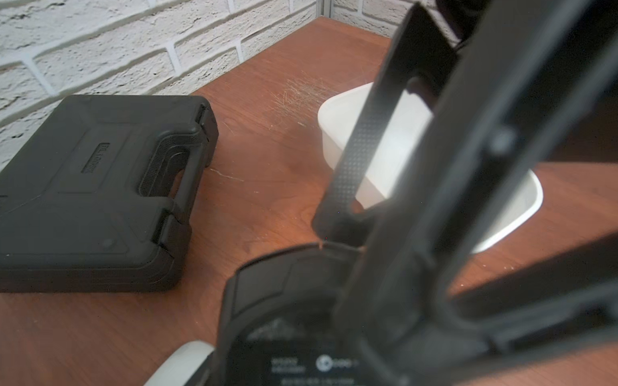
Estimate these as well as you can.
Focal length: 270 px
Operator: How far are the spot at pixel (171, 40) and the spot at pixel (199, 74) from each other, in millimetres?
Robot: 70mm.
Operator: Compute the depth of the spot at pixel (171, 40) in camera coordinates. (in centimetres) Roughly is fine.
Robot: 45cm.
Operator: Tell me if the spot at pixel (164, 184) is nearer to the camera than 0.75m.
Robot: Yes.
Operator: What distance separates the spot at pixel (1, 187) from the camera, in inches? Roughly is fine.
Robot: 11in.
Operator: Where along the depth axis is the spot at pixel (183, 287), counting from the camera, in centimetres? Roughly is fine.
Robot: 28cm.
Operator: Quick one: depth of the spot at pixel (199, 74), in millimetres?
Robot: 508mm.
